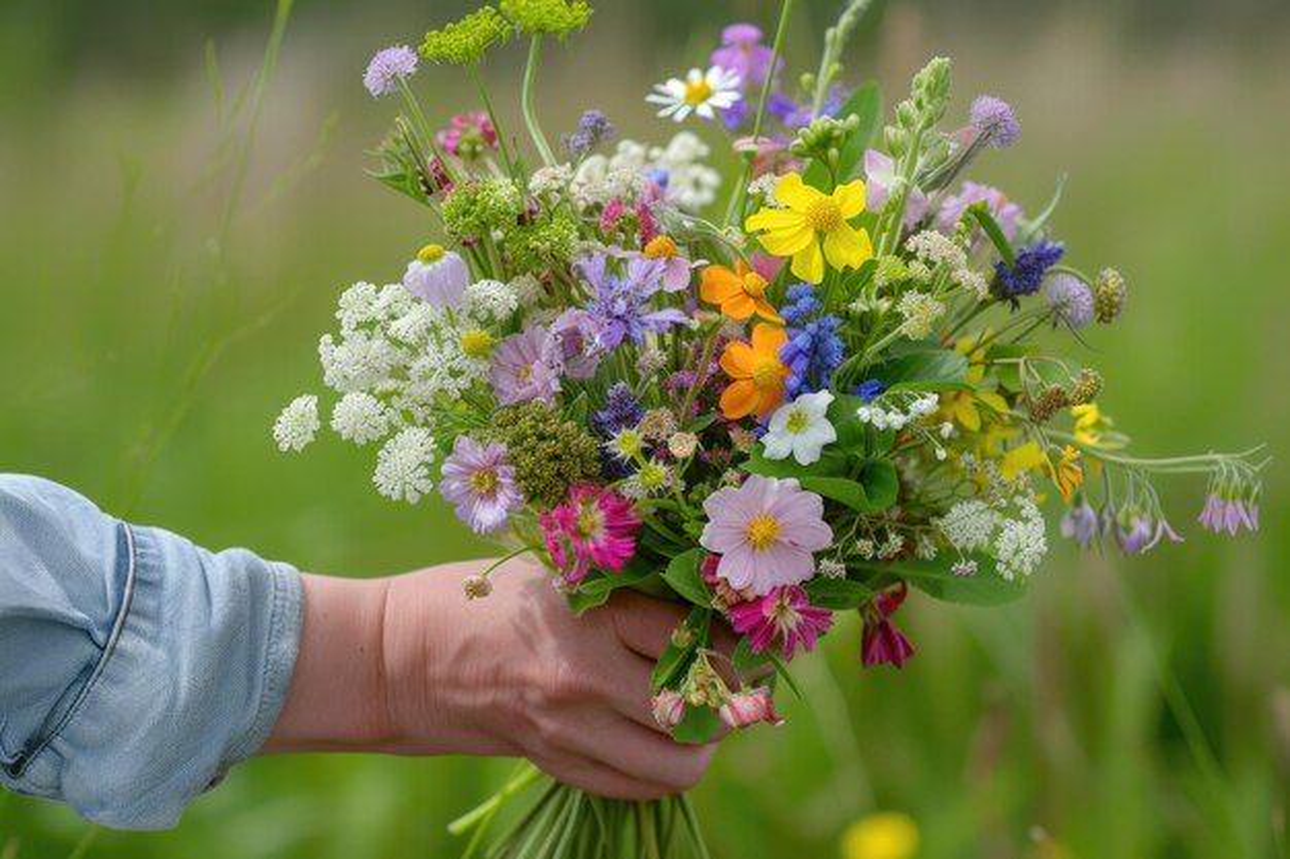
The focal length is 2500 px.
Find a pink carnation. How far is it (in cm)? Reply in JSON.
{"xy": [590, 532], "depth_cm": 86.1}
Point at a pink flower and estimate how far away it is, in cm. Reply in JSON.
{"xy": [765, 532], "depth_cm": 86.6}
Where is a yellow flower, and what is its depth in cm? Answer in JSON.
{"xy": [815, 225], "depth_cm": 86.8}
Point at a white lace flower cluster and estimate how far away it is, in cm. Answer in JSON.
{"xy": [400, 373], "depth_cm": 92.4}
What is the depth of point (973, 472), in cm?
92.1
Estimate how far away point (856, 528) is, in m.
0.91
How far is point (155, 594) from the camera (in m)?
0.95
